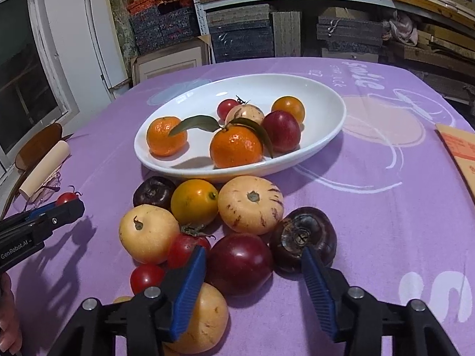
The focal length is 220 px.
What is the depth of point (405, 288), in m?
0.114
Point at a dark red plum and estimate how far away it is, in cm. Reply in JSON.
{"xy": [240, 263], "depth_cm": 11.4}
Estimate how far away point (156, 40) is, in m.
1.203
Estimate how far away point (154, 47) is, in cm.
124.5
